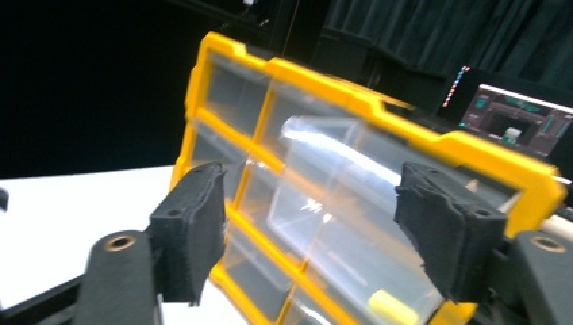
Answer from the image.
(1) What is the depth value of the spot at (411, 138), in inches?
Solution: About 8.9 in.
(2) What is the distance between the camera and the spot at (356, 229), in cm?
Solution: About 17.0 cm.
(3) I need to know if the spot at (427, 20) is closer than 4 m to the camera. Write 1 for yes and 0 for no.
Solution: 1
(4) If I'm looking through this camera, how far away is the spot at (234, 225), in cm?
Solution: About 38.0 cm.
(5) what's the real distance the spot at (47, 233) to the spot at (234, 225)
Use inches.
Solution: About 10.4 in.
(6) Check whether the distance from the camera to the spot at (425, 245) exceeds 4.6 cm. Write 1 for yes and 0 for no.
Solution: 1
